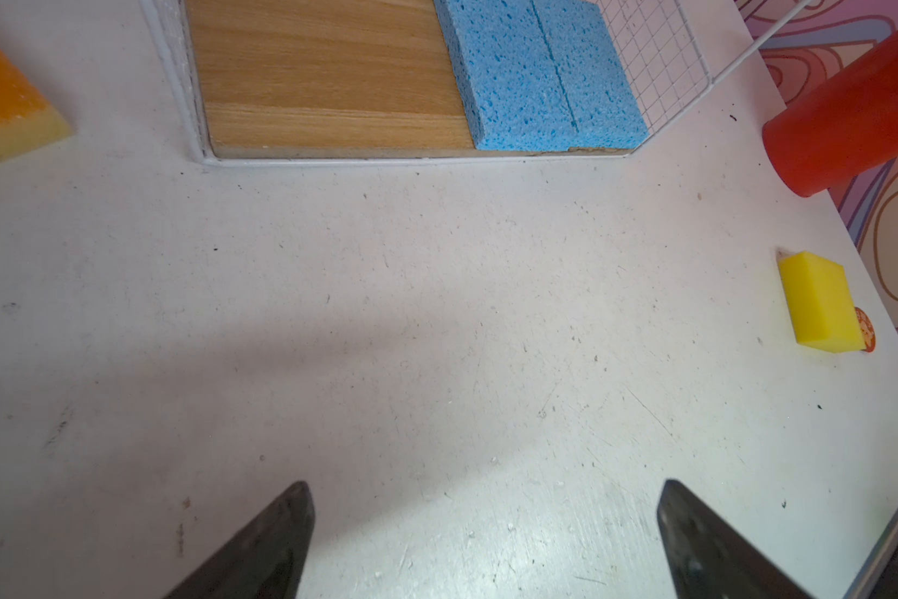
Query: robot gripper, avoid the light blue sponge near (516, 105): which vertical image direction?
Result: down
Query: The yellow sponge near (826, 328) stays put; to reach it, must the light blue sponge near (516, 105) move farther from the camera or closer to it?
Result: farther
Query: Which side of the gripper jaws is the yellow sponge near (826, 328) on in the image, right or left?
Result: right
Query: which way does the light blue sponge near (516, 105) need to move to get to the yellow sponge near (826, 328)? left or right?
Result: right
